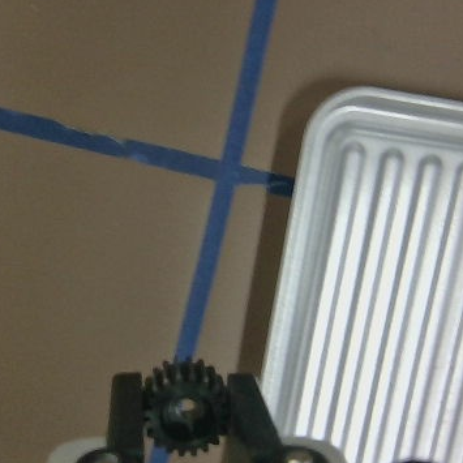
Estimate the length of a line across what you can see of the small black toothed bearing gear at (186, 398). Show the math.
Real size ~ 2.2 cm
Edge pixels: (186, 360), (186, 451)
Size in pixels = 451 - 360 = 91 px
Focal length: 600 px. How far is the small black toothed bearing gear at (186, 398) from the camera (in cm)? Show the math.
Distance from the camera = focal length * real size / size in pixels = 600 * 2.2 / 91 = 14.5 cm
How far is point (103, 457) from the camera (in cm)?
11.3
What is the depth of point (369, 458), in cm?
31.5
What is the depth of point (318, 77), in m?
0.283
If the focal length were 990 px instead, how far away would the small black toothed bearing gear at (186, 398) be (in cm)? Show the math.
Distance from the camera = focal length * real size / size in pixels = 990 * 2.2 / 91 = 23.9 cm
